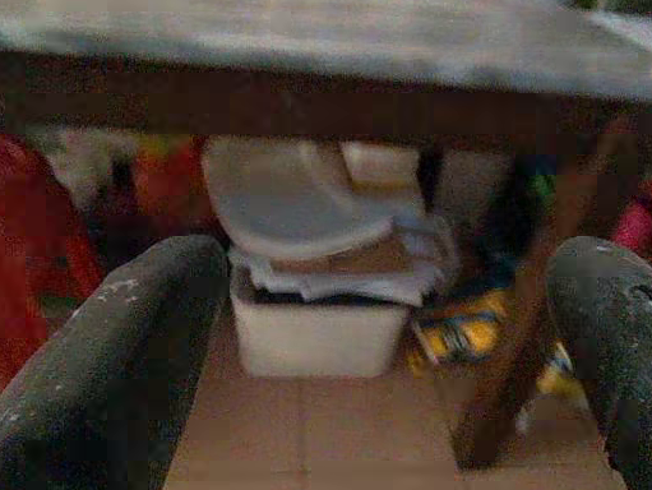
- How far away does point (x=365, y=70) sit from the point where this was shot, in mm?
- 423 mm.
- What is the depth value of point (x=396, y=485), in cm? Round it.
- 85 cm.
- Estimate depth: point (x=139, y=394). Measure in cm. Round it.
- 7 cm.
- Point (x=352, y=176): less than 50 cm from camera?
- No.
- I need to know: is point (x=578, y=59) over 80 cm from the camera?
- No.
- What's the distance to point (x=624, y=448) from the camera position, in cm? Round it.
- 7 cm.
